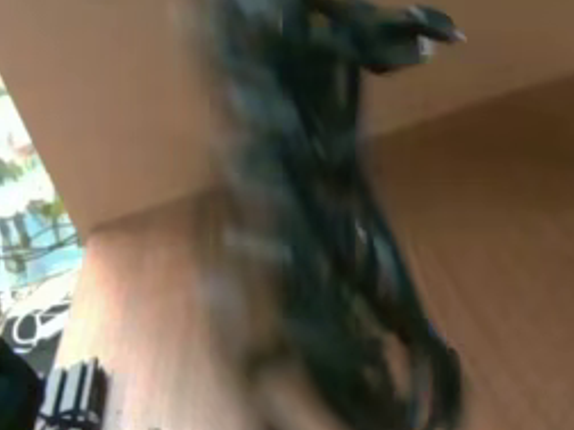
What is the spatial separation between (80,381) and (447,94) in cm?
63.6

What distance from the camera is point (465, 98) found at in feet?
3.52

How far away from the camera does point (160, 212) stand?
105.9 centimetres

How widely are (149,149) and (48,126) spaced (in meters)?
0.13

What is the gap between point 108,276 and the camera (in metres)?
0.94

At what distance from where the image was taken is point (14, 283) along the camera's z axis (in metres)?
2.86

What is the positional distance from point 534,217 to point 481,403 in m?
0.27

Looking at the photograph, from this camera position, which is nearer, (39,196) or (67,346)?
(67,346)

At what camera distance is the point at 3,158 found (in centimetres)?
273.5

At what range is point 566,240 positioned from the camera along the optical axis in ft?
2.36

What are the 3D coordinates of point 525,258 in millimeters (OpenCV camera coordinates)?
(234, 42, 715)

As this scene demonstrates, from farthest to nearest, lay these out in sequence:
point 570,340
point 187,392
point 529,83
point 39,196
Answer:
point 39,196, point 529,83, point 187,392, point 570,340

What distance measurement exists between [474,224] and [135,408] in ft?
1.27

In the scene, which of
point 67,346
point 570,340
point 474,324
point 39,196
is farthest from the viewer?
point 39,196

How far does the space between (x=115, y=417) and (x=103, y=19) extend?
511 mm

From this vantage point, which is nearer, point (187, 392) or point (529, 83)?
point (187, 392)

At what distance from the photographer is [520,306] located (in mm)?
658

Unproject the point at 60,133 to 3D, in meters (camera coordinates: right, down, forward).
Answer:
(-0.304, -0.113, 1.021)

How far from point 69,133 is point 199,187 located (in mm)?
193

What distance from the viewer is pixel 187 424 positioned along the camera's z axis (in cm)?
66.2

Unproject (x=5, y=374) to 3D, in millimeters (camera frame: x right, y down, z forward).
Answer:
(-188, 106, 527)

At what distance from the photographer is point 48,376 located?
76.0 centimetres

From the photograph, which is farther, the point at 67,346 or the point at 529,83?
the point at 529,83
